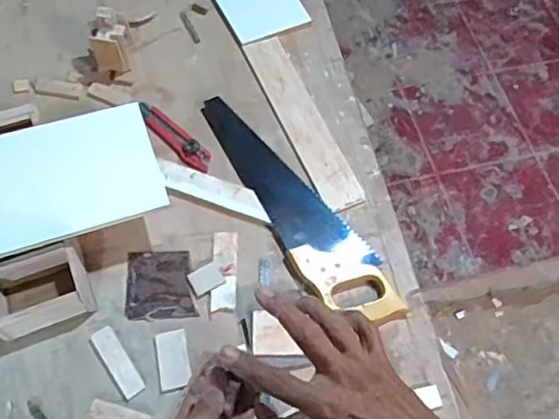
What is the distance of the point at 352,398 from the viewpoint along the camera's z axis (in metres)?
0.391

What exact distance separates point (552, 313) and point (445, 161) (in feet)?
1.621

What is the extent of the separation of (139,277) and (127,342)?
0.086 m

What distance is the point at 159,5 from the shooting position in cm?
95.2

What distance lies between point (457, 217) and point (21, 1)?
1.115 metres

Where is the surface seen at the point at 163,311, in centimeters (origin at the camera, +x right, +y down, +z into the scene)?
(-14.7, 13.0, 71.2)

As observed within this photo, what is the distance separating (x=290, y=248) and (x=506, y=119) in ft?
3.807

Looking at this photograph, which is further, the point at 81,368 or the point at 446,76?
the point at 446,76

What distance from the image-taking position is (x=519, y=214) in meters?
1.494

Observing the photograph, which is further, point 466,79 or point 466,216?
point 466,79

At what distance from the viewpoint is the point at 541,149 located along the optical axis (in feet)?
5.218

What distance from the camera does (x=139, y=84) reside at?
2.845 feet

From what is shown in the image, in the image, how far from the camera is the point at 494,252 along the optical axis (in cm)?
142.2

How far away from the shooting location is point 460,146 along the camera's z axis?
5.203 ft

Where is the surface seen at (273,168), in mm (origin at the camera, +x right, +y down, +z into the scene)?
(-8, -60, 812)

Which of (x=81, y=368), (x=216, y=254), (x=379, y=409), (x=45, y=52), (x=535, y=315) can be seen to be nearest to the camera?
(x=379, y=409)

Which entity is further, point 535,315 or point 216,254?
point 535,315

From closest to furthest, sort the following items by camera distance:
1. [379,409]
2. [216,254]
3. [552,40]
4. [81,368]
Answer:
[379,409] < [81,368] < [216,254] < [552,40]

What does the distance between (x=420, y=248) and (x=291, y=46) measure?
0.697m

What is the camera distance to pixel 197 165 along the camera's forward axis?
0.808 metres

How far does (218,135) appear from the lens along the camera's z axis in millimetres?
837

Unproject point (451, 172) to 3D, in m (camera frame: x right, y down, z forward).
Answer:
(0.476, -0.103, 1.531)

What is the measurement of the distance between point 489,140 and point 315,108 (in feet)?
3.020
